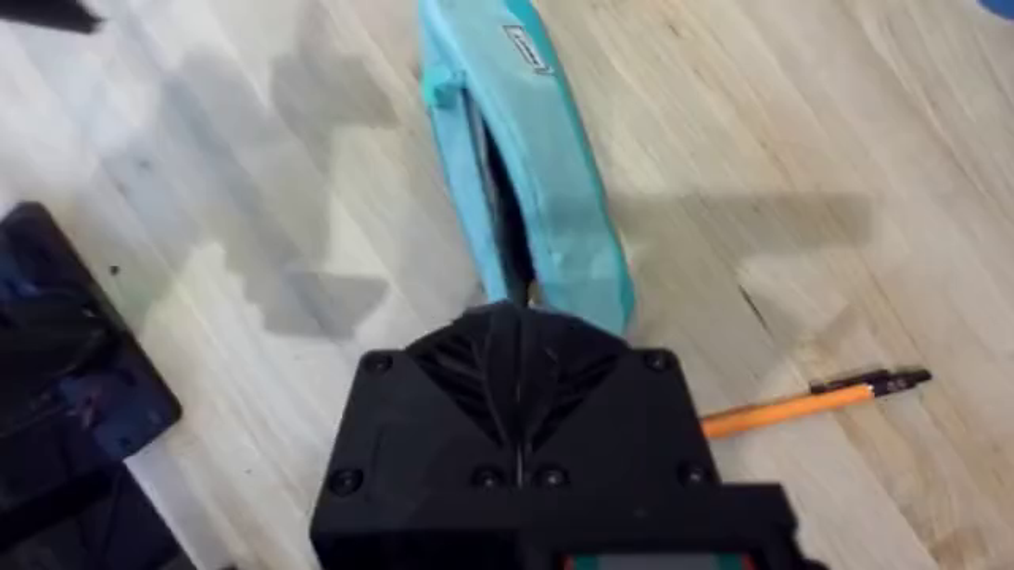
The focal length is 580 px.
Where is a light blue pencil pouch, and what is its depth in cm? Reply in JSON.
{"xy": [512, 140], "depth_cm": 27.6}
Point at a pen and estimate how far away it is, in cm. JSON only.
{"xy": [835, 395], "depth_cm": 34.4}
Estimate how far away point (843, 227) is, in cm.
34.3
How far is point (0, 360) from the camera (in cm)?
35.2
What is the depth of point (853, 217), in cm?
34.2
